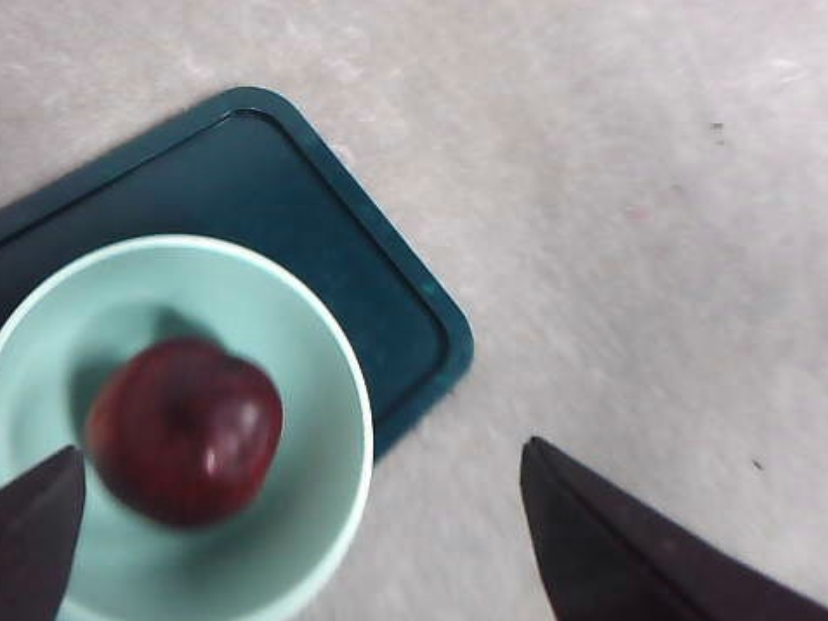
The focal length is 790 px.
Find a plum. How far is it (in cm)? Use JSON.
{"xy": [184, 432], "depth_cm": 24.0}
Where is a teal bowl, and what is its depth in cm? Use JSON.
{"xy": [318, 509], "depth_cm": 25.7}
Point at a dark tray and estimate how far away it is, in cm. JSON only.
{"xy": [335, 231], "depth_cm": 34.7}
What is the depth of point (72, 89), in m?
0.332
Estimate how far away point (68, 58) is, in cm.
33.7
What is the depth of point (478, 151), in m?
0.396
